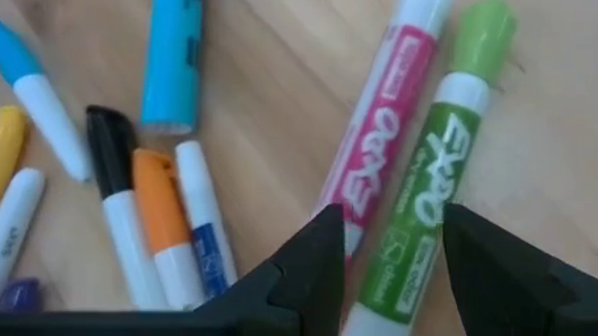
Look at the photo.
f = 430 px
If I exchange the positions of the light blue marker at (177, 17) and the pink Expo marker at (382, 121), which way does the pink Expo marker at (382, 121) travel in this photo, left or right? Left.
To narrow the gap between the pink Expo marker at (382, 121) and the light blue marker at (177, 17) by nudging only the light blue marker at (177, 17), which side of the light blue marker at (177, 17) do you touch, right or left, in the camera's view? Left.
